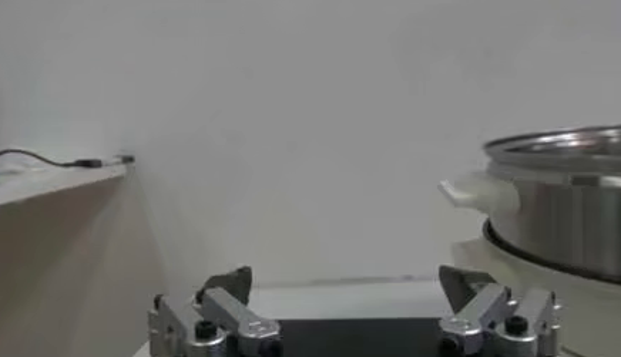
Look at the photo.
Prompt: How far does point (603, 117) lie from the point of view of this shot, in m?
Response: It's roughly 0.649 m from the lens.

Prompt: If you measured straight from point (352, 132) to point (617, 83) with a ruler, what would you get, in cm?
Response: Somewhere around 38.1 cm.

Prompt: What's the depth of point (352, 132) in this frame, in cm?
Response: Roughly 70.2 cm.

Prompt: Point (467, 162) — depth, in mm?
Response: Roughly 684 mm from the viewpoint.

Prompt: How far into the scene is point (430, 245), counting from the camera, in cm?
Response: 70.4 cm from the camera.

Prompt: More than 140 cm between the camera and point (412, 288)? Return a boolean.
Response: False

